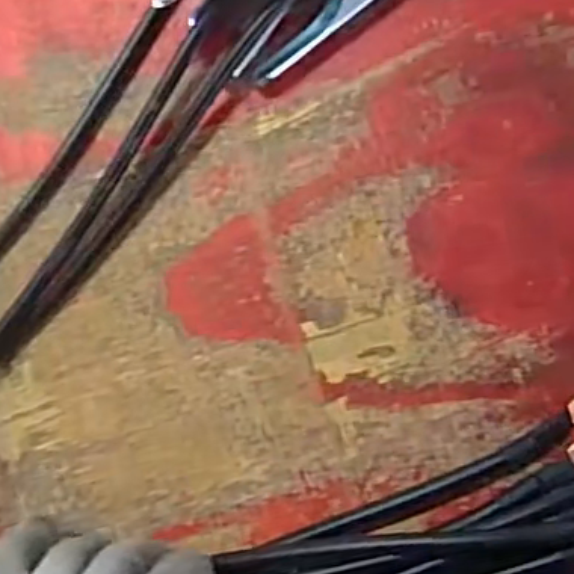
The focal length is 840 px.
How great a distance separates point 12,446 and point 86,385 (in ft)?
0.17

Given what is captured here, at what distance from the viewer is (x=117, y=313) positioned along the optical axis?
46.0 centimetres

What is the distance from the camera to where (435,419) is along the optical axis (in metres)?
0.44

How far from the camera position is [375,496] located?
17.32 inches

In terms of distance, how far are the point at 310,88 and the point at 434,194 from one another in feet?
0.29

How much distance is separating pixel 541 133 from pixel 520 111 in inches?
0.64

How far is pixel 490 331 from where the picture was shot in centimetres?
44.3

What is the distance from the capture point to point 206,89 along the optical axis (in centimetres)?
45.5

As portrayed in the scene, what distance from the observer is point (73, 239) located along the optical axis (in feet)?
1.50

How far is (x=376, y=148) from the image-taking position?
45.3 cm

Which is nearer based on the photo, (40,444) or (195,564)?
(195,564)

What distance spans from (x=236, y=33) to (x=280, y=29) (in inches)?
0.94

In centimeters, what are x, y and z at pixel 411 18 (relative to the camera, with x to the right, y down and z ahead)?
(6.8, -14.6, 45.5)

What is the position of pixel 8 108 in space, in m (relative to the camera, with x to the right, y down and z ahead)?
(-0.160, -0.103, 0.476)

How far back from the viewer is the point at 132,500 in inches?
17.68

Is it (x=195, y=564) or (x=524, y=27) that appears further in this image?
(x=524, y=27)

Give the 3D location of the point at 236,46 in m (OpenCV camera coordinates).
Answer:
(-0.027, -0.130, 0.450)

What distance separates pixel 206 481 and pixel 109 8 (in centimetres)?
26.9

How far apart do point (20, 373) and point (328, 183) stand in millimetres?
198

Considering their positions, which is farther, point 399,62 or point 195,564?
point 399,62

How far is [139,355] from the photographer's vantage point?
1.502 feet
